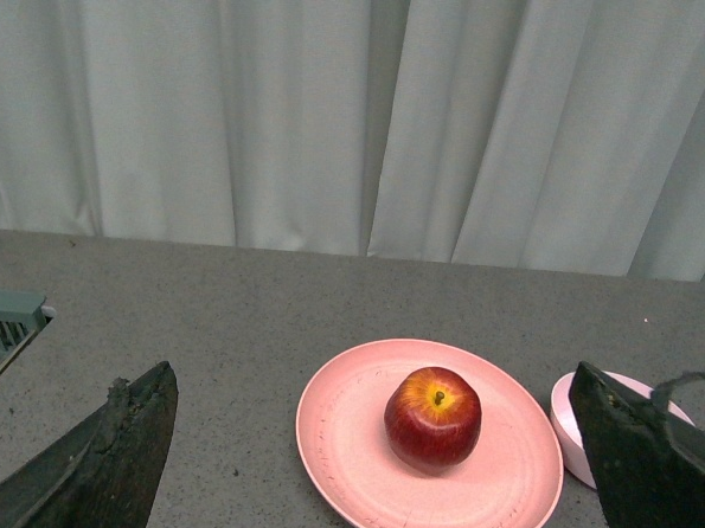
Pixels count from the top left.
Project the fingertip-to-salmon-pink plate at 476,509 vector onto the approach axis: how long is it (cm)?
about 15.9 cm
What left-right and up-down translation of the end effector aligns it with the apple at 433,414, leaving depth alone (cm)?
7.5 cm right, 20.3 cm down
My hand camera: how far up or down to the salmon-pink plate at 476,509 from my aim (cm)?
27.3 cm down
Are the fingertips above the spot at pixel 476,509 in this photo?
yes
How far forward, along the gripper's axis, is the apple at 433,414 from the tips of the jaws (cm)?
about 19.4 cm
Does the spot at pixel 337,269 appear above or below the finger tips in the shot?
above
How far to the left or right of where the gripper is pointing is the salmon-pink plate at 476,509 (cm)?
11.2 cm right
